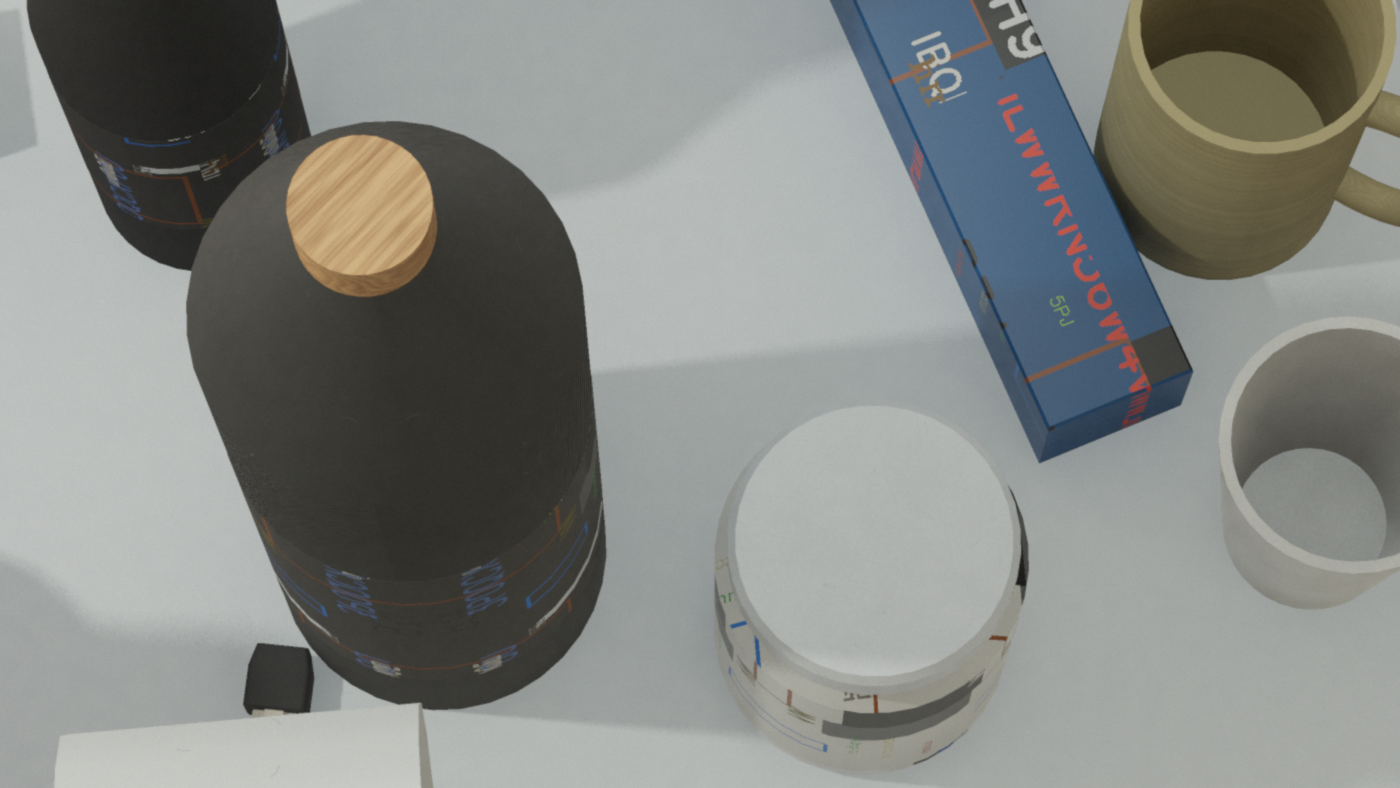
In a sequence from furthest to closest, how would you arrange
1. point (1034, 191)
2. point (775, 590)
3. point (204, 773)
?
point (1034, 191), point (775, 590), point (204, 773)

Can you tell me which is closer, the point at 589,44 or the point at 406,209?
the point at 406,209

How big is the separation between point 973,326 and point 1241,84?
0.101 metres

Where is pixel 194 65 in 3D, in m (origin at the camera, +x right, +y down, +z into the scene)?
(-0.122, -0.080, 1.152)

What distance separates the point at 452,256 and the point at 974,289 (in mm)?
296

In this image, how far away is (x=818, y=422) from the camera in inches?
46.08

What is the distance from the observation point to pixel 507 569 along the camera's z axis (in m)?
1.132

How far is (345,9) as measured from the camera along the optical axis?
1314mm

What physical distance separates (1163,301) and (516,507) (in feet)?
0.893

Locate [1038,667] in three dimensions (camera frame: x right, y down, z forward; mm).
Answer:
(90, 73, 1266)

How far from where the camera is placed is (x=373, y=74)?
130.9 cm

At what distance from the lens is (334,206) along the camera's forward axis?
0.974m

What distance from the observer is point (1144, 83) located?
1.190 metres

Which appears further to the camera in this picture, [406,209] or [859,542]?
[859,542]

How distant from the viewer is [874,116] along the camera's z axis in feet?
4.284

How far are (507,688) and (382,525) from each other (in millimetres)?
204

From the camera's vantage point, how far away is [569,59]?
1310 mm
